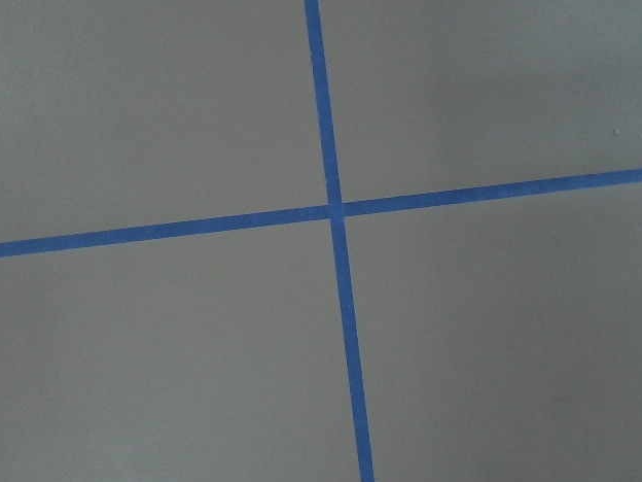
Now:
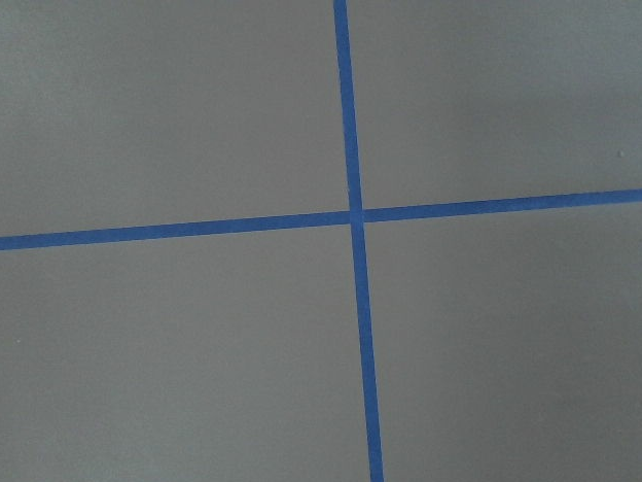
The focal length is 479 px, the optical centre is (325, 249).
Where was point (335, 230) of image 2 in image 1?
[314, 226]
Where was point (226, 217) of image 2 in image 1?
[197, 217]
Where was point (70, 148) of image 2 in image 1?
[27, 150]
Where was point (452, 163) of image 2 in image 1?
[435, 149]
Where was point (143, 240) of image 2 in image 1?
[110, 245]
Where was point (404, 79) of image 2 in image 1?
[381, 61]
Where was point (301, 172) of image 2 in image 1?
[275, 165]
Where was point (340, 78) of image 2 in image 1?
[312, 63]
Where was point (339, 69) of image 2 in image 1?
[310, 53]
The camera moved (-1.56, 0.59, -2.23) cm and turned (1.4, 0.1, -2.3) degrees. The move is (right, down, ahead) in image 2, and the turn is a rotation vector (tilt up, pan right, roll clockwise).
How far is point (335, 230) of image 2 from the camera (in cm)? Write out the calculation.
Same point in image 1: (314, 226)
Lens distortion: small
With the camera's turn undone = (314, 226) rotated by (-1.4, -0.1, 2.3) degrees = (314, 237)
Parallax in x = 314 - 335 = -21 px
Pixels from centre = 314 - 325 = -11 px
Depth = (focal length × move right - pixels from centre × move ahead) / parallax = (479 × (-1.56) - (-11) × (-2.23)) / (-21) = (-747.24 - 24.53) / (-21) = -771.77 / (-21) = 36.8 cm
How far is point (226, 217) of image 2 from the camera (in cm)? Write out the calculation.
Same point in image 1: (197, 217)
Lens distortion: small
With the camera's turn undone = (197, 217) rotated by (-1.4, -0.1, 2.3) degrees = (197, 224)
Parallax in x = 197 - 226 = -29 px
Pixels from centre = 197 - 325 = -128 px
Depth = (focal length × move right - pixels from centre × move ahead) / parallax = (479 × (-1.56) - (-128) × (-2.23)) / (-29) = (-747.24 - 285.44) / (-29) = -1032.68 / (-29) = 35.6 cm
